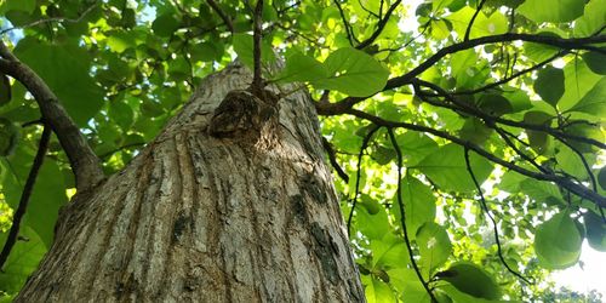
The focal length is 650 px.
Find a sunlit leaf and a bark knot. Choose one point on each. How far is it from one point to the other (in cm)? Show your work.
Sunlit leaf: pixel (353, 73), depth ≈ 106.1 cm
Bark knot: pixel (244, 116), depth ≈ 105.7 cm
Offset in the image plane ≈ 19.2 cm
Depth offset = 106.1 − 105.7 = 0.4 cm
Distance = √(offset in the image plane² + depth offset²) = √(19.2² + 0.4²) = 19.2 cm
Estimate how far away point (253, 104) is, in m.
1.047
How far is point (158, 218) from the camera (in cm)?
89.0
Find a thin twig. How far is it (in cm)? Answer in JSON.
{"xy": [492, 219], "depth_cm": 155.9}
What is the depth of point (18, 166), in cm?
149.4
